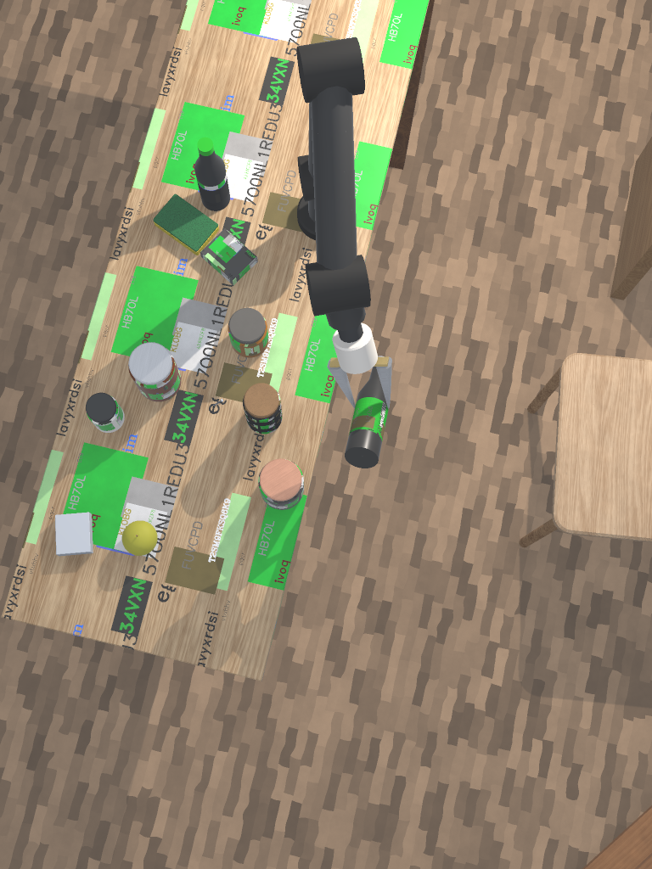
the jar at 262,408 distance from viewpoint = 2.00 m.
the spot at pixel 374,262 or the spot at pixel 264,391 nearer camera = The spot at pixel 264,391.
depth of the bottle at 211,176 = 2.09 m.
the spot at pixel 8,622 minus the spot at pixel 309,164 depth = 0.92 m.
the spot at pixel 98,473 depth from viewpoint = 2.11 m.
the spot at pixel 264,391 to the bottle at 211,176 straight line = 0.44 m.
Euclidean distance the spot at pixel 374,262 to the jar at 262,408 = 1.24 m.
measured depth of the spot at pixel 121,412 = 2.10 m.
